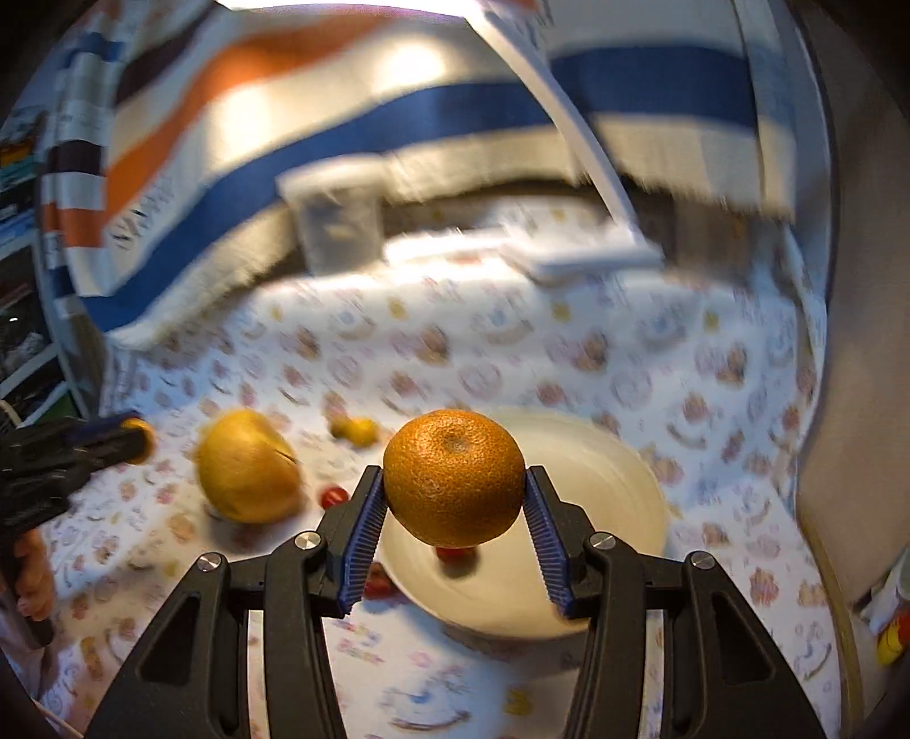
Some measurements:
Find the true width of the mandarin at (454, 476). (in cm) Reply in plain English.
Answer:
About 4.6 centimeters, judging by the image.
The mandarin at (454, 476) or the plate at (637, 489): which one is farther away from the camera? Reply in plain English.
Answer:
the plate
